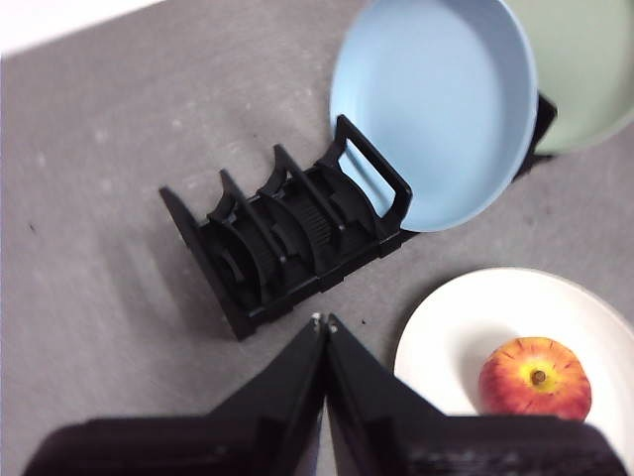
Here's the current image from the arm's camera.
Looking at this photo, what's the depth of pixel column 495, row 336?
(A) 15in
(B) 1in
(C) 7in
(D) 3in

(A)

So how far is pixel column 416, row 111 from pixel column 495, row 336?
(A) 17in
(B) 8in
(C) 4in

(B)

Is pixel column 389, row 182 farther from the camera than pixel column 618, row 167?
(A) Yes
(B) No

(B)

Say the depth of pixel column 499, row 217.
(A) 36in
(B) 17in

(B)

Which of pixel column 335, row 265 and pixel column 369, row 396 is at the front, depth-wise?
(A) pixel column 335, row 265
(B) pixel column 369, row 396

(B)

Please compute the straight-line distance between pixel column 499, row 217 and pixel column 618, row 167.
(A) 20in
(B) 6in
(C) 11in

(B)

